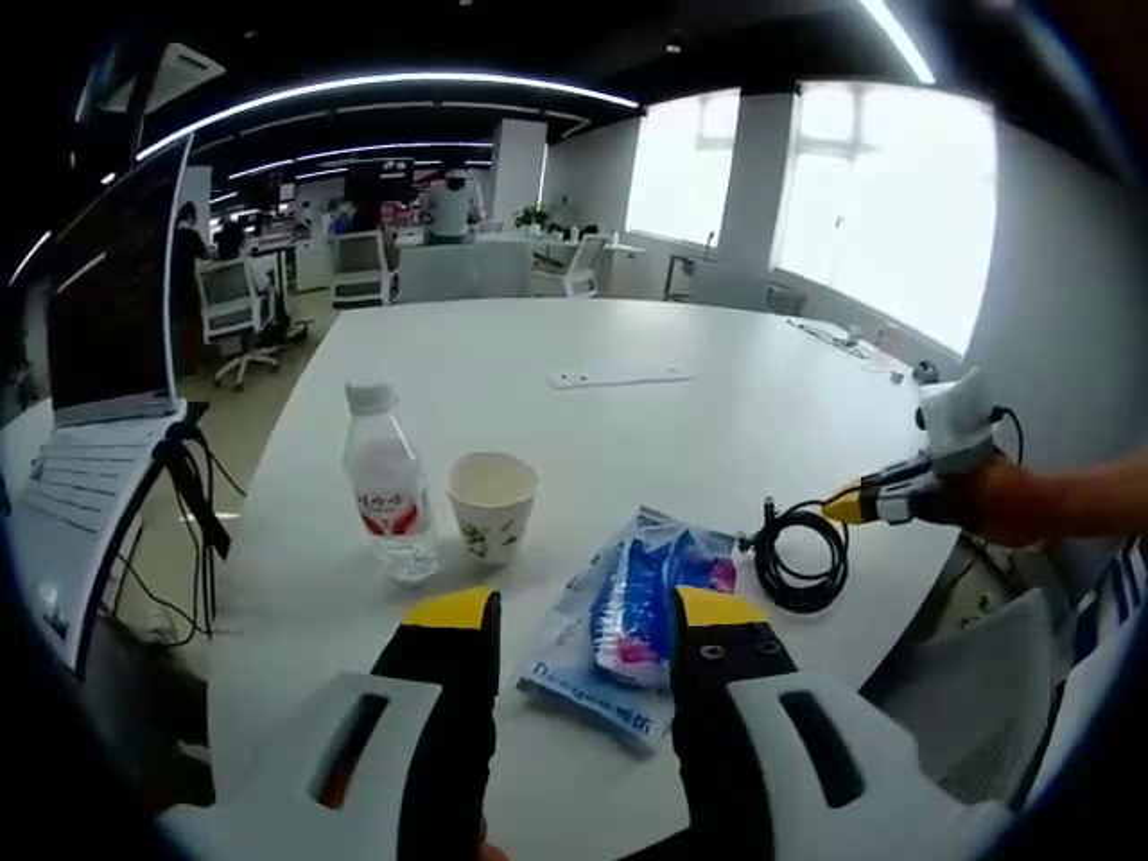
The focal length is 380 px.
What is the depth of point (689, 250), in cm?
335.0
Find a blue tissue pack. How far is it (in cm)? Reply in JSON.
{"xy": [632, 619], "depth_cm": 25.4}
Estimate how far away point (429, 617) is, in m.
0.09
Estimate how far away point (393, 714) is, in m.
0.05
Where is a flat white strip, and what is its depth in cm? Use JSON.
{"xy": [619, 379], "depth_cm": 66.4}
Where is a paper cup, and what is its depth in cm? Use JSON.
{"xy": [492, 506], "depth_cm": 25.8}
